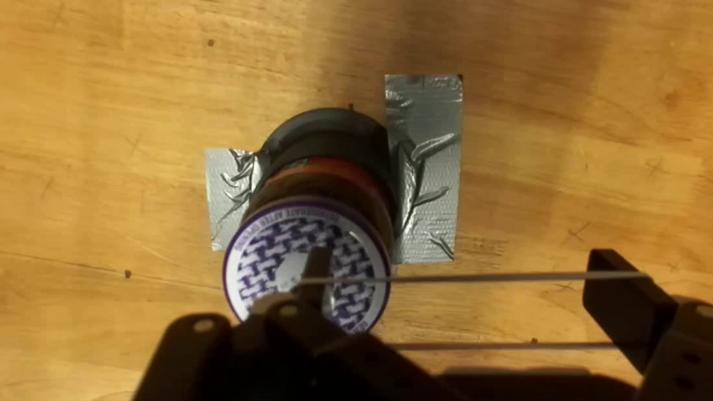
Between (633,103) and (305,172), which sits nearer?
(305,172)

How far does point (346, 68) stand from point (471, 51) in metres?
0.07

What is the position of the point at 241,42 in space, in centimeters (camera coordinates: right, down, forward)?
(-6.8, -9.4, 28.5)

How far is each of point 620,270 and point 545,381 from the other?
6.3 centimetres

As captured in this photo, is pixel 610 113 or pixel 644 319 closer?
pixel 644 319

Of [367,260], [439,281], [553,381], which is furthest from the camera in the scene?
[439,281]

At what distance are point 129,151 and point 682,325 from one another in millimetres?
300

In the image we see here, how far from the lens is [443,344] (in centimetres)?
34.7

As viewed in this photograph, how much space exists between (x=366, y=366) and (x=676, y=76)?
0.951ft

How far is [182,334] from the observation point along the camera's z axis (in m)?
0.11

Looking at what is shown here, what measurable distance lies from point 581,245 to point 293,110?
0.21m

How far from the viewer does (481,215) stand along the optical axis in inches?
12.30

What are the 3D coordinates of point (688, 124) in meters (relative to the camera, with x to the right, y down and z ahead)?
(0.205, -0.047, 0.289)

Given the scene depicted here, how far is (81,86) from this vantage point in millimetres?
294

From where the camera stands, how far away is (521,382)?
93 millimetres

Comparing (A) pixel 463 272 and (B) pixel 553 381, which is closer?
(B) pixel 553 381

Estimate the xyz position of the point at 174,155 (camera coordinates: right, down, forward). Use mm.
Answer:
(-115, -29, 305)

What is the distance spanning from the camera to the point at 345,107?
29.4 centimetres

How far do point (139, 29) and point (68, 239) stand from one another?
146mm

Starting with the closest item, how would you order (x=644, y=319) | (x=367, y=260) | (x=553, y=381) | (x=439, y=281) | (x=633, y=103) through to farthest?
(x=553, y=381), (x=644, y=319), (x=367, y=260), (x=633, y=103), (x=439, y=281)

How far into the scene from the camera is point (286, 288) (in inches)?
7.23

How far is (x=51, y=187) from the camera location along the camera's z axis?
0.31 meters

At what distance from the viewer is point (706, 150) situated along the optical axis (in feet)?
0.96
